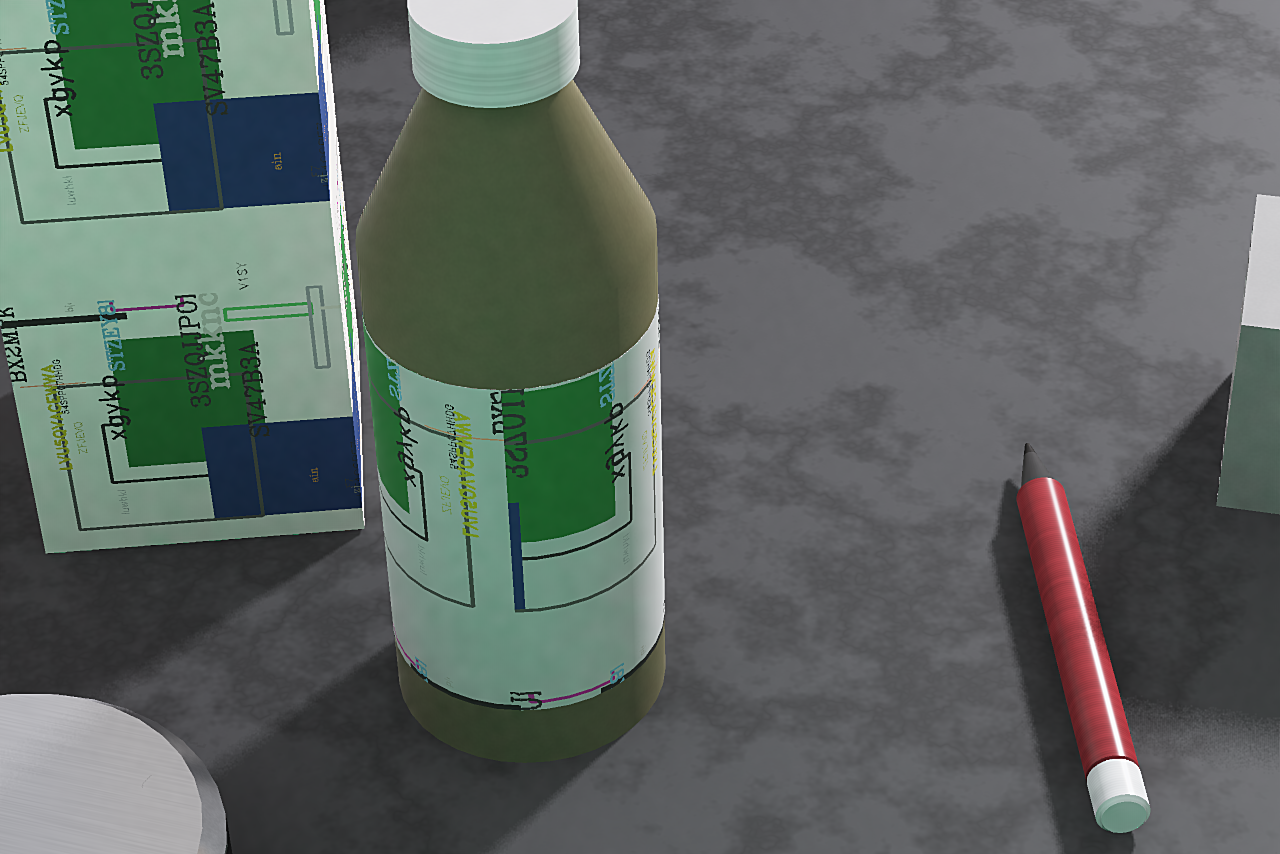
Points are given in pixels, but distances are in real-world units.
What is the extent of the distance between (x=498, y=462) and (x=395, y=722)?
84mm

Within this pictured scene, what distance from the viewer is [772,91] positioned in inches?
30.75

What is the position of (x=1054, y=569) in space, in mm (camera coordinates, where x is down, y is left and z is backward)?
(30, -89, -610)

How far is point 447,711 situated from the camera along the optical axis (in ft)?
1.91

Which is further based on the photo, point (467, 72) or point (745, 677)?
point (745, 677)

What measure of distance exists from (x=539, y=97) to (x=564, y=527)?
89 mm

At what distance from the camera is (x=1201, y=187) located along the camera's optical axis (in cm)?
74.0

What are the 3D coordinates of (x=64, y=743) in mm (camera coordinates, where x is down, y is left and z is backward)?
(60, 109, -540)

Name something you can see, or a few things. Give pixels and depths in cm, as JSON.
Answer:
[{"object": "bottle", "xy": [515, 393], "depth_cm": 52.3}]

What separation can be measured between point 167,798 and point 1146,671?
0.21 m

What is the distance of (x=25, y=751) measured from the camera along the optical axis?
53.8 centimetres

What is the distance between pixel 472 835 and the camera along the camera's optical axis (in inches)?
22.32

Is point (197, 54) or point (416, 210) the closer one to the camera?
point (416, 210)

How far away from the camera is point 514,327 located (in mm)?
514

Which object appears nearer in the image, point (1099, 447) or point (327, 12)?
point (1099, 447)

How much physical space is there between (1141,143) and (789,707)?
0.769ft

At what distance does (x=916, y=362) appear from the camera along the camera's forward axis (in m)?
0.69

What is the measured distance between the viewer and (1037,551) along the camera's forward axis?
61.8 centimetres
